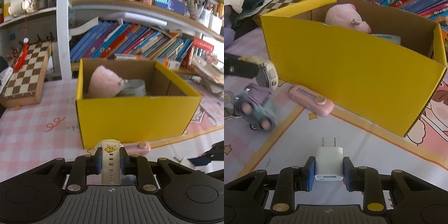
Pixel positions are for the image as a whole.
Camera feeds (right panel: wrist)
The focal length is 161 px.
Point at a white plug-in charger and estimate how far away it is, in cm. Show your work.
Position in the image: (329, 162)
Edge pixels: (315, 159), (342, 159)
Span in pixels = 342 - 315 = 27 px
Real span: about 2.4 cm
Depth = focal length * real span / span in pixels = 161 * 2.4 / 27 = 14.3 cm
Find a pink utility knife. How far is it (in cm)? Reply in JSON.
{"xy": [312, 102], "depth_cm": 21.7}
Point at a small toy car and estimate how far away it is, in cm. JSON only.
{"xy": [258, 108], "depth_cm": 17.0}
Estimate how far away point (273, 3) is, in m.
0.395
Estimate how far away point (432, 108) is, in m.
0.234
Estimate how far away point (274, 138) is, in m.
0.199
